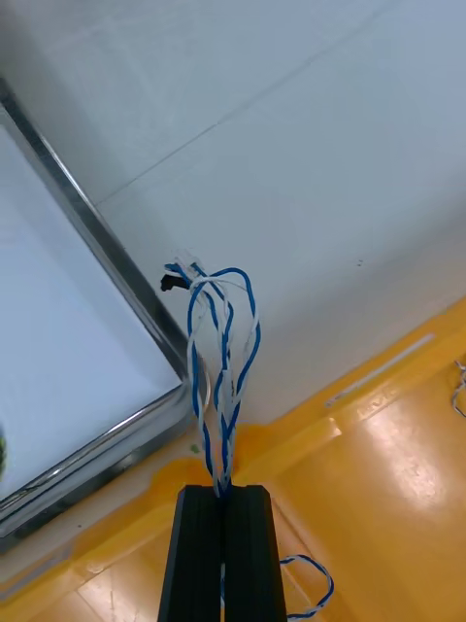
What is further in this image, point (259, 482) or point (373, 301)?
point (373, 301)

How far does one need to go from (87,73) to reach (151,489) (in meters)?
0.300

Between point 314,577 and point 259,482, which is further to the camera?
point 314,577

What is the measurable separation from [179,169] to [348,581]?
0.364 meters

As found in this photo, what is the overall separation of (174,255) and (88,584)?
0.274 m

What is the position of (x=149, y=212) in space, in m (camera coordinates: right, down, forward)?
(-0.053, -0.069, 0.270)

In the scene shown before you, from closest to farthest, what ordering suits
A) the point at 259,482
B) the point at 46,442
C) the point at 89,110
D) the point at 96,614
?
the point at 259,482 → the point at 89,110 → the point at 46,442 → the point at 96,614

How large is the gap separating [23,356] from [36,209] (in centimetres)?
10.4

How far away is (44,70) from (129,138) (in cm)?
6.9

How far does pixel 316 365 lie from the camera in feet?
0.977

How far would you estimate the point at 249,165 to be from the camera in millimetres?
270

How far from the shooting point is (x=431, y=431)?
1.019ft

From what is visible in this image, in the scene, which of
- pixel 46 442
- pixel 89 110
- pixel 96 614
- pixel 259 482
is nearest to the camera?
pixel 259 482

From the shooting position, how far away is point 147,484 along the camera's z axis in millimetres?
301

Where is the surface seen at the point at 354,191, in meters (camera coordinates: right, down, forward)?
(0.095, -0.086, 0.278)

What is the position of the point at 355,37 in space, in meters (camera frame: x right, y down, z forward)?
(0.091, -0.189, 0.262)

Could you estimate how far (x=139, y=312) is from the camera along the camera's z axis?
275 millimetres

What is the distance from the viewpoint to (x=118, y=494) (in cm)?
30.0

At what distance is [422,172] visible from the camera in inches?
11.02

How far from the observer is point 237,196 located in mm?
273

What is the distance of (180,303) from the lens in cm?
28.1

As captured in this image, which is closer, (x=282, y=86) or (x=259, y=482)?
(x=259, y=482)

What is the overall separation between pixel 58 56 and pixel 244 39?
0.407 feet
